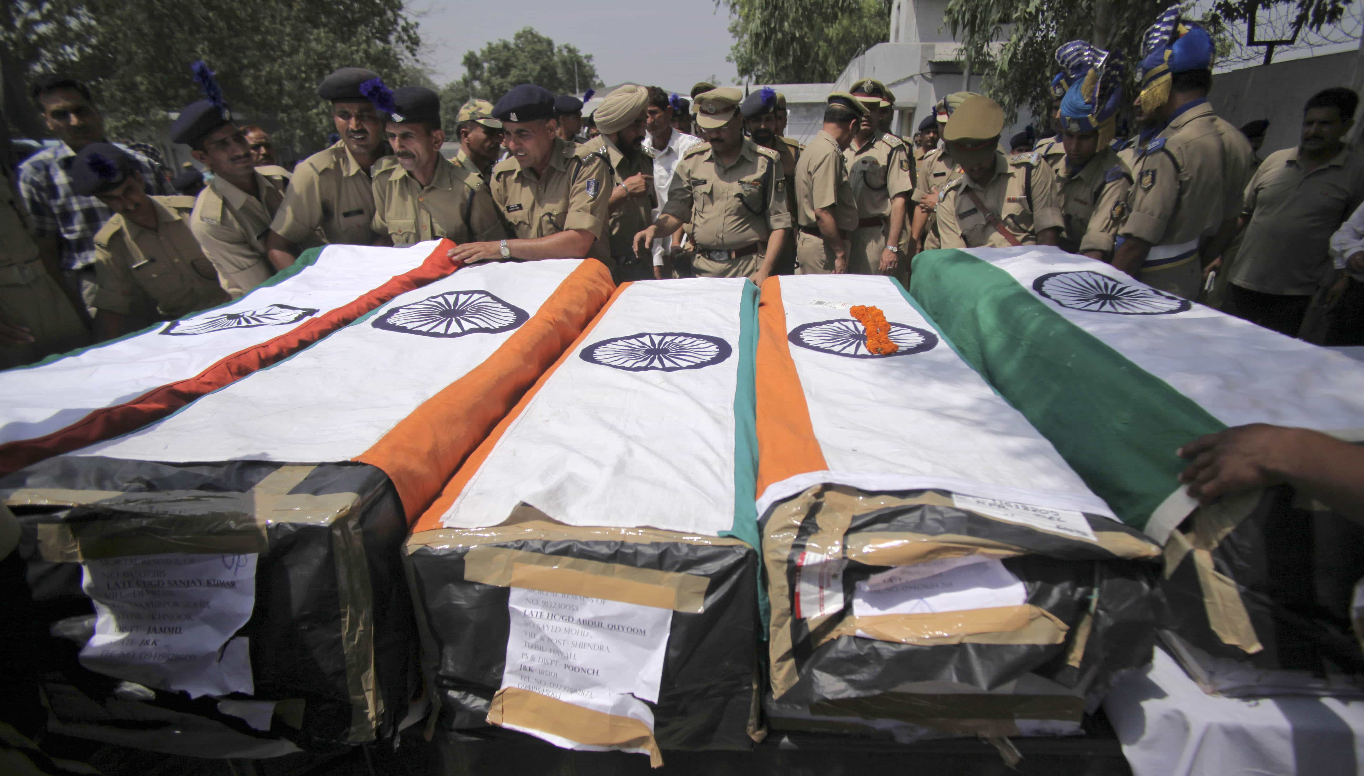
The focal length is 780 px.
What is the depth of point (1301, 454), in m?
1.089
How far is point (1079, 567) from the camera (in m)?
1.132
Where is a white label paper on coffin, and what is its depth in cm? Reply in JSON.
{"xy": [944, 592], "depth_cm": 114.5}
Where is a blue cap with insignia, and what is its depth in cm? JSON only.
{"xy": [202, 111], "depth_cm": 250.4}
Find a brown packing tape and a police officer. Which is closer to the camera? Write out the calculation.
Brown packing tape: at (587, 577), depth: about 116.1 cm
Police officer: at (1181, 165), depth: about 240.9 cm
Compare the depths: 116.1 < 240.9
Closer to the camera: brown packing tape
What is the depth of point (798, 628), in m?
1.148
